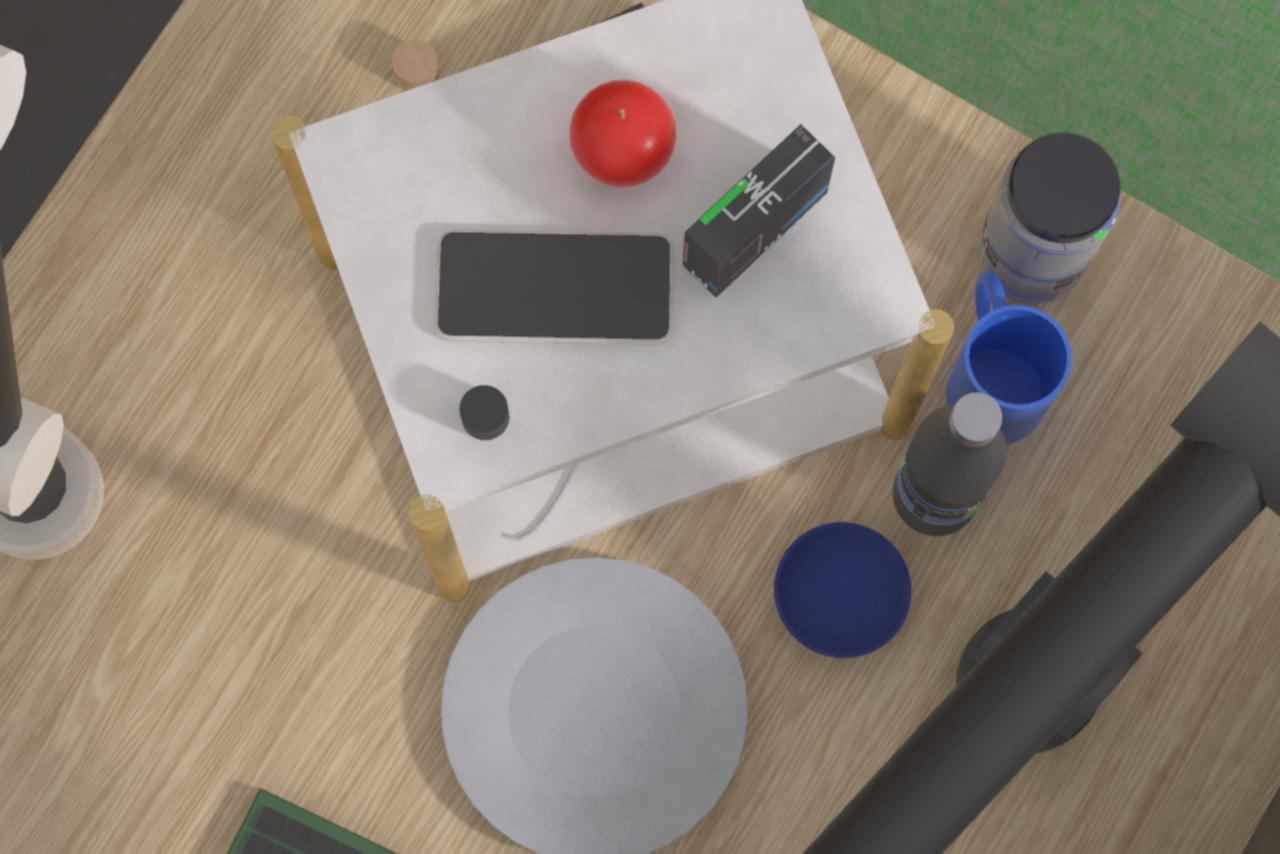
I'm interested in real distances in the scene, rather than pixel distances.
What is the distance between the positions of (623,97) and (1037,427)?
1.463 ft

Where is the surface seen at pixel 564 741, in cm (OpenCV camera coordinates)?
(-5.1, 21.1, 185.0)

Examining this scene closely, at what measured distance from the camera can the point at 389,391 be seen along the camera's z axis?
1638 millimetres

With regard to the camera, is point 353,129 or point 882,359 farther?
point 882,359

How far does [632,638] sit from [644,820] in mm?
123

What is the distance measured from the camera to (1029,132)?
105.67 inches

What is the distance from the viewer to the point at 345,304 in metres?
1.92

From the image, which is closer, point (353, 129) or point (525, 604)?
point (353, 129)

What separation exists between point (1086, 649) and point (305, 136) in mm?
571

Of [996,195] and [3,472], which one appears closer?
[3,472]

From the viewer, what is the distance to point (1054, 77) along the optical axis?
253.2 centimetres

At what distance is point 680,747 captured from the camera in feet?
6.06

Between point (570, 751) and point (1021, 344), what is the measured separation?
413mm

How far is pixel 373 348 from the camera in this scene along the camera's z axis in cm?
164.4

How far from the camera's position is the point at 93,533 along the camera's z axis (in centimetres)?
188.5

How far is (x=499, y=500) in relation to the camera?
1.87 metres

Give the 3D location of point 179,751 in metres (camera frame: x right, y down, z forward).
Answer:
(-0.309, 0.218, 1.852)
